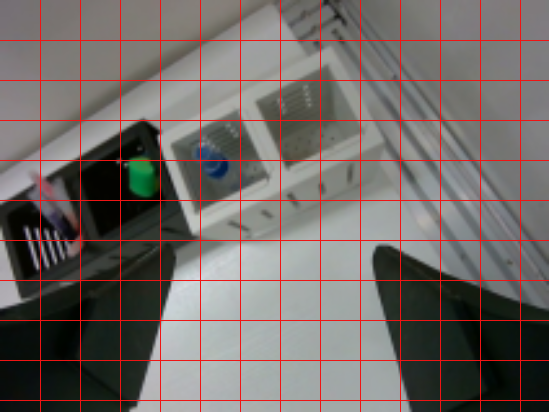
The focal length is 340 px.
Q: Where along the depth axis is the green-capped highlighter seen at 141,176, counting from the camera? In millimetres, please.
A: 313mm.
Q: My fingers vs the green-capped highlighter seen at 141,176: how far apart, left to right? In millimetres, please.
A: Left: 121mm.
